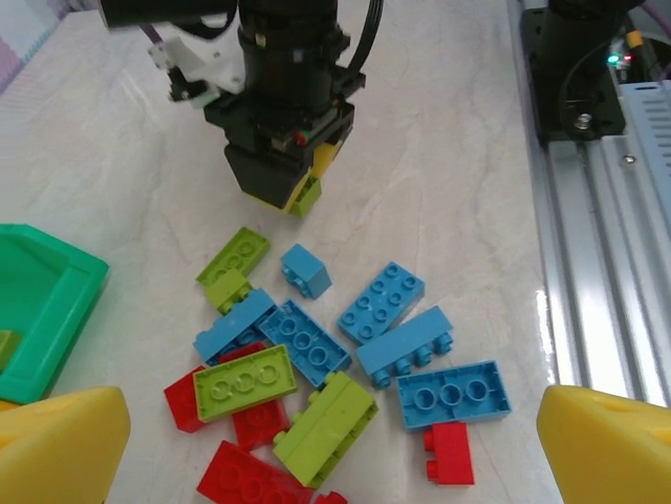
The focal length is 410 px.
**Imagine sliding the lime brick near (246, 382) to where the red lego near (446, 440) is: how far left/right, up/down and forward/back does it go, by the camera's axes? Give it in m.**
0.122 metres right; 0.020 metres down; 0.041 metres back.

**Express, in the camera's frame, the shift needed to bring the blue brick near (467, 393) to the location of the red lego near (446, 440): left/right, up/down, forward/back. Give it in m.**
0.018 metres left; 0.021 metres down; 0.019 metres back.

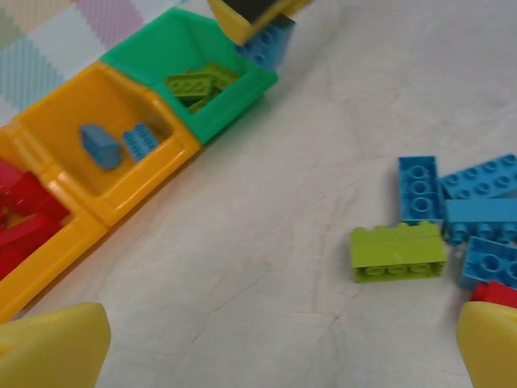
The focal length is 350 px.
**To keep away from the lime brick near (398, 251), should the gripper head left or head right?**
Left.

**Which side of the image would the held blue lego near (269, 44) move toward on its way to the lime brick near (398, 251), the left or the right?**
Right.

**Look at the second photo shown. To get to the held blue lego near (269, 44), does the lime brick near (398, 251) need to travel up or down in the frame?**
Up.

